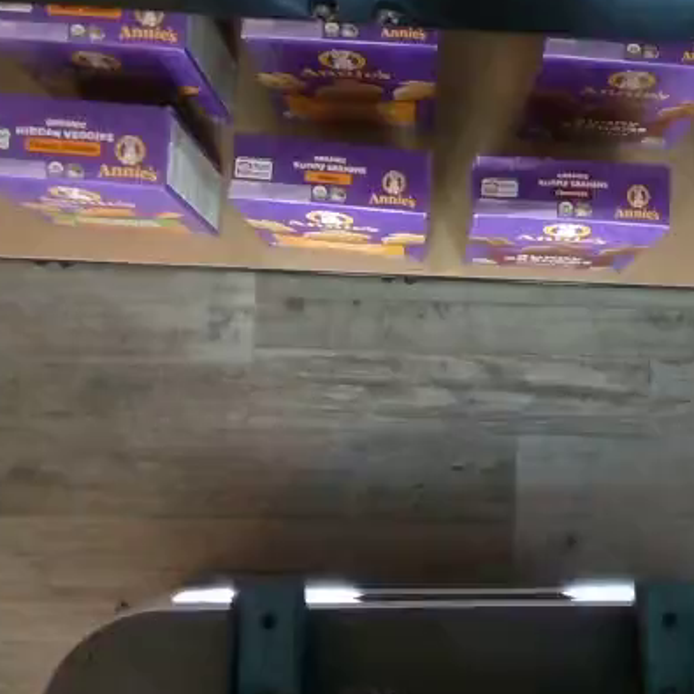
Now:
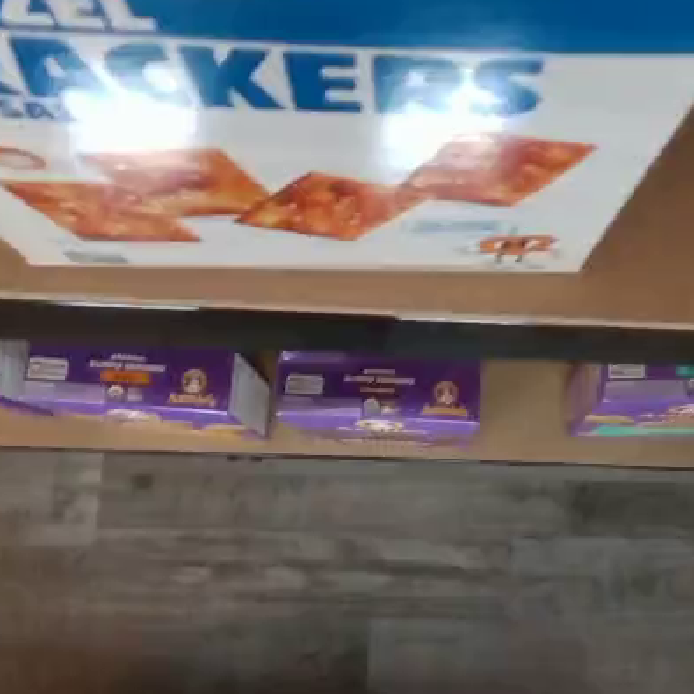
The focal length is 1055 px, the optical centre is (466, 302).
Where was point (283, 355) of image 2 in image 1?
[477, 160]
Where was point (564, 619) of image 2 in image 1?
out of view
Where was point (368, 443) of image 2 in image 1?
[528, 262]
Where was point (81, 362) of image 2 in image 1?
[286, 163]
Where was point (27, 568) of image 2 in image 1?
[188, 384]
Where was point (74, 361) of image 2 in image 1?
[279, 162]
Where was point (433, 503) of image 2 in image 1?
[575, 328]
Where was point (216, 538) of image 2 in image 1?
[368, 358]
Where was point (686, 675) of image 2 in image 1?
out of view
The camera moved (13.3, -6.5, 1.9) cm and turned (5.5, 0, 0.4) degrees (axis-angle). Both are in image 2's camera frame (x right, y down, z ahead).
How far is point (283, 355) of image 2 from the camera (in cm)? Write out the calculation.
Match in image 1: (477, 160)
Lens distortion: small
With the camera's turn undone = (477, 160) rotated by (-5.5, 0, -0.4) degrees = (476, 262)
Shift in x = 476 - 283 = 193 px
Pixels from centre = 476 - 466 = 10 px
Depth = (focal length * move right - pixels from centre * move ahead) / shift = (1055 * 13.3 - 10 * 1.9) / 193 = (14031.5 - 19) / 193 = 14012.5 / 193 = 72.6 cm
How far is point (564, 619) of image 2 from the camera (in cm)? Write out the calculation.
Match in image 1: out of view, so can't triangulate
Depth ≈ 94.7 cm
